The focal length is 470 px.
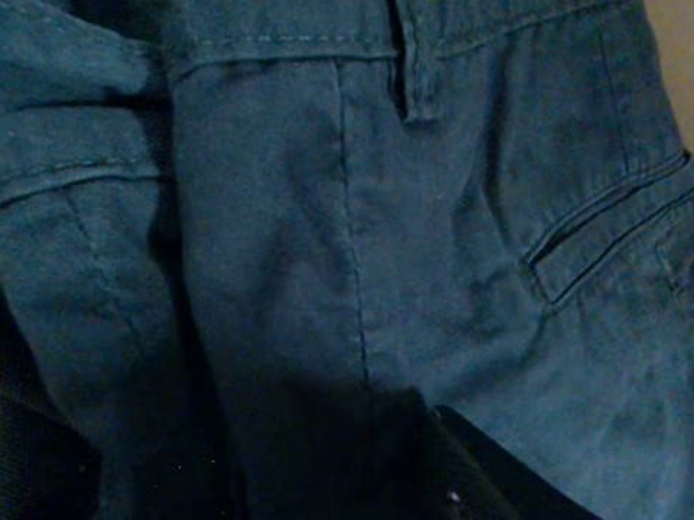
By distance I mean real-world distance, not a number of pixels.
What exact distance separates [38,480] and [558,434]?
0.115 m

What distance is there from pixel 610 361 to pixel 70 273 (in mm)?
133

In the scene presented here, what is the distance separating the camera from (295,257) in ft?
0.244

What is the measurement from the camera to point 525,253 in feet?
0.387

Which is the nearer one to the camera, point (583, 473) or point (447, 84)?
point (447, 84)

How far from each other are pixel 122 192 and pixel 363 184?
3.9 cm

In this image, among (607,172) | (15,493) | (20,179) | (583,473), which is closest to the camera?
(20,179)

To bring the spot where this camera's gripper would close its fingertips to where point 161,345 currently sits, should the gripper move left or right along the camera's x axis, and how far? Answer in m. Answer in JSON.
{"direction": "left", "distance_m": 0.020}

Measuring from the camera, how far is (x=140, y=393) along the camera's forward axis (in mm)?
70

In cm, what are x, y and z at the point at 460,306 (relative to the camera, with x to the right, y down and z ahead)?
(2.3, 1.0, 9.9)

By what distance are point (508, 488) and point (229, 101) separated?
0.068 meters

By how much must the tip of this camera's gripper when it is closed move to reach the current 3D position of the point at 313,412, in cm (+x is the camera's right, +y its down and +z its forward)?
(0.3, -1.0, -1.9)

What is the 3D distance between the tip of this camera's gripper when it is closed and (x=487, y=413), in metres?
0.039

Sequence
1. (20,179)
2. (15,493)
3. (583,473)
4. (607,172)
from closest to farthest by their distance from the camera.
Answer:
(20,179) < (15,493) < (583,473) < (607,172)

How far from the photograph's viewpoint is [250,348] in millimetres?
72

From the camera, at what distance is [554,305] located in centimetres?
12.1

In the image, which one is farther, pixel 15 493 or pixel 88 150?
pixel 15 493

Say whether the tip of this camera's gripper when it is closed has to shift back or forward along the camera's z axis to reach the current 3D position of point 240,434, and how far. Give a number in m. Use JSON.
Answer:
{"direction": "back", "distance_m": 0.021}

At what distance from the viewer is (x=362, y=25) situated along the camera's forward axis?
3.28 inches

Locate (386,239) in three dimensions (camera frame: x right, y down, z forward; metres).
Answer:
(0.007, -0.004, 0.085)

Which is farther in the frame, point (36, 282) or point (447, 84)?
point (447, 84)

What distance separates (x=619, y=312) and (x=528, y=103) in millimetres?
65

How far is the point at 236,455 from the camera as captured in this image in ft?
0.248

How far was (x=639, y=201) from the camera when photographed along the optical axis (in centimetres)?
15.5

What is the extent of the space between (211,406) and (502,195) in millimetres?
81

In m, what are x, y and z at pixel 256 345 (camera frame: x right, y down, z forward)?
(-0.014, 0.013, 0.072)

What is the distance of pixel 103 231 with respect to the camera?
0.067 metres
